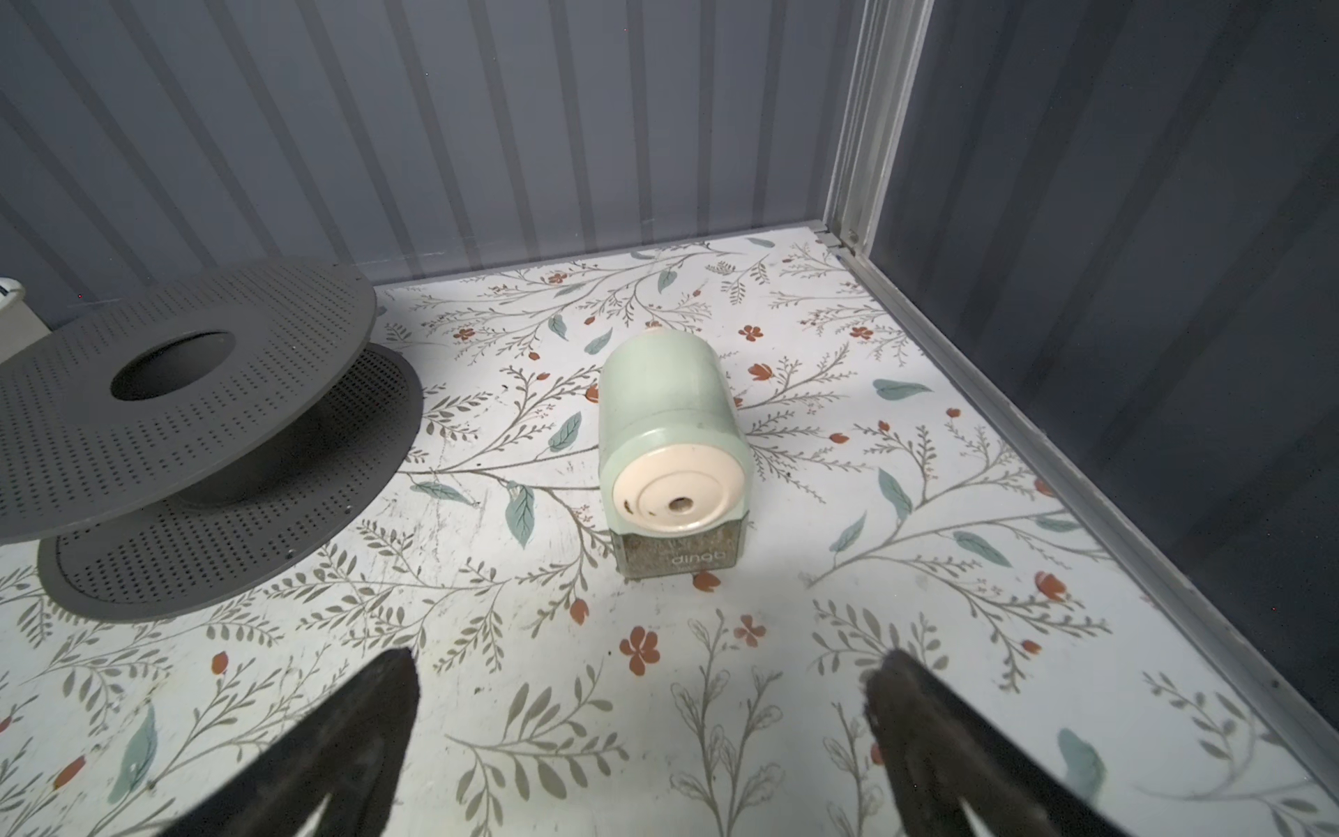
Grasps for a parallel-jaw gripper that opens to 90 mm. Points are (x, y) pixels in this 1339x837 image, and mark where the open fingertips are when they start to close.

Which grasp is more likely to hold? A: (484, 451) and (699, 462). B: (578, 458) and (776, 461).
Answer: B

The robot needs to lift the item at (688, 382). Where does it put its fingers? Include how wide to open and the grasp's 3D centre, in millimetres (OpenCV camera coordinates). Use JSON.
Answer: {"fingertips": [[577, 458], [758, 430]], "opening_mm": 74, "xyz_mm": [9, 13, 189]}

